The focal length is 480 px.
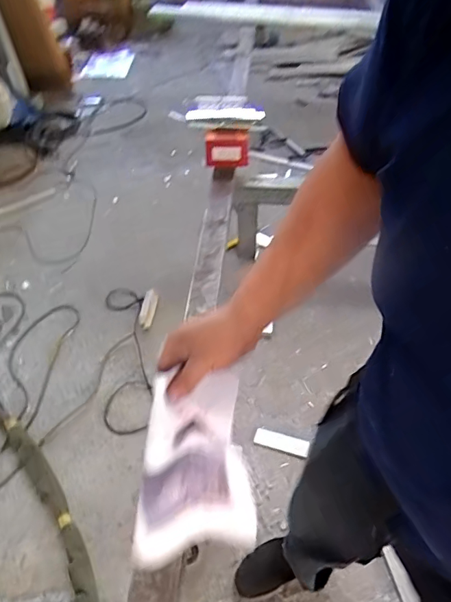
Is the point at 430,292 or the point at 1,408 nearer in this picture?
the point at 430,292

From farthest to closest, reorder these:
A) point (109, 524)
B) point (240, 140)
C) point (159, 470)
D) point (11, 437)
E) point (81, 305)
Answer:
point (81, 305) > point (240, 140) > point (11, 437) > point (109, 524) > point (159, 470)

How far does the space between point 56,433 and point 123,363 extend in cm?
32.2

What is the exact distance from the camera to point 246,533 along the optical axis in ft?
2.06

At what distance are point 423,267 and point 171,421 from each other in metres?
0.32

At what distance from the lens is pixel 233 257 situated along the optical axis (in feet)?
7.33

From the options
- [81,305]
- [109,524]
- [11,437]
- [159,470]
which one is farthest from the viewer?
[81,305]

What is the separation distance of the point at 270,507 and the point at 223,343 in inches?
37.91

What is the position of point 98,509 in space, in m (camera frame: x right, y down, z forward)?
(-0.352, 0.578, 1.334)

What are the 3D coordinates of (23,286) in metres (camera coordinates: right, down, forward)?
(-0.848, -0.059, 2.023)

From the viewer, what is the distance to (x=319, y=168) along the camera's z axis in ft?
1.66

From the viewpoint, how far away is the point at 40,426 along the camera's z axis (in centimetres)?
147.5

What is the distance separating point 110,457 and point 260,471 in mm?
446

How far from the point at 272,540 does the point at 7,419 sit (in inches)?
35.62

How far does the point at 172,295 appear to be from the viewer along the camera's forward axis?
189.6 cm

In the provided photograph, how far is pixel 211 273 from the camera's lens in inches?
52.43

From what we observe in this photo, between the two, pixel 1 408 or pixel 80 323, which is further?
pixel 80 323

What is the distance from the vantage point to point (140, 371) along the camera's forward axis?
1.67m

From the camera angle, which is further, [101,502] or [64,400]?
[64,400]

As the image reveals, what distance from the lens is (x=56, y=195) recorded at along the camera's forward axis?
108.38 inches

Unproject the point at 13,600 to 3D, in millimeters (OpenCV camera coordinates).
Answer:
(-513, 726, 1166)

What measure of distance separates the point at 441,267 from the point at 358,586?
1155mm

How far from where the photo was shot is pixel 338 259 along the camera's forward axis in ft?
1.74
